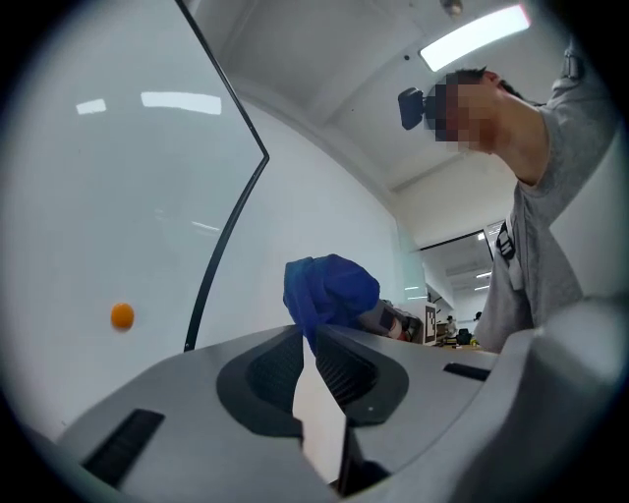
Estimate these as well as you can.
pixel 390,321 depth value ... 146 millimetres
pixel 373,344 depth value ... 71 millimetres
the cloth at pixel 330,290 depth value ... 112 millimetres
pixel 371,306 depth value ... 111 millimetres
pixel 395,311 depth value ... 152 millimetres
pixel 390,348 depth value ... 65 millimetres
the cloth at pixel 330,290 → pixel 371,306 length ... 36 millimetres
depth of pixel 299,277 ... 120 millimetres
